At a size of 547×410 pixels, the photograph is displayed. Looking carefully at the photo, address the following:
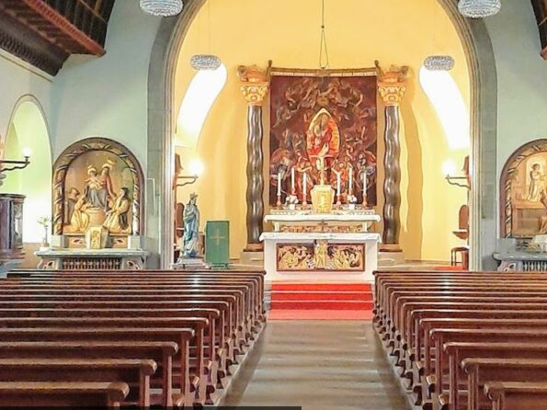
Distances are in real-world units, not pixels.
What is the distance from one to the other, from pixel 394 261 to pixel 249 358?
10860 mm

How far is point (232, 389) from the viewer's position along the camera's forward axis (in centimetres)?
695

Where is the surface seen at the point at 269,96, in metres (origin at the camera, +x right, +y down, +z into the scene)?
(-0.08, -2.68, 20.50)

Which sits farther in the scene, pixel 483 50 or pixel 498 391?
pixel 483 50

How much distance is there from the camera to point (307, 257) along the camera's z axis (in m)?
14.7

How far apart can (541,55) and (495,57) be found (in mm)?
848

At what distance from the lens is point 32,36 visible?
1324 cm

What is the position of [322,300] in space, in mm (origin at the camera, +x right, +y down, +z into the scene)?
(795, 1551, 13357)

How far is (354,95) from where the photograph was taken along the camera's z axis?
66.7 feet

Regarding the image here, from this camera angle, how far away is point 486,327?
527 cm

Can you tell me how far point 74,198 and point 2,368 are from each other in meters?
11.5

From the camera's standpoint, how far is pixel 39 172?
1500 centimetres

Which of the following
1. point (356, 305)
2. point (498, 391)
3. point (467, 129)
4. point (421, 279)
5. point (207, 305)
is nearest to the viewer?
point (498, 391)

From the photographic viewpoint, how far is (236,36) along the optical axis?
19.4 meters

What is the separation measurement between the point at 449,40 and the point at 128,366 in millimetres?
15749

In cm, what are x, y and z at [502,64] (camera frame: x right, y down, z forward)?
(411, -252, 1457)

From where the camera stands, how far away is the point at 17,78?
13.5m

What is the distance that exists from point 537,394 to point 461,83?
16.1 metres

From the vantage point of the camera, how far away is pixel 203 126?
20.4m

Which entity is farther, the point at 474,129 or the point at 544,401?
the point at 474,129

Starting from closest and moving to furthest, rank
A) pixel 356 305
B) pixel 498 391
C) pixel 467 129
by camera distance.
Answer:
pixel 498 391
pixel 356 305
pixel 467 129

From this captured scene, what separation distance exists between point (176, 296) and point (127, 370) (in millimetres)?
3365
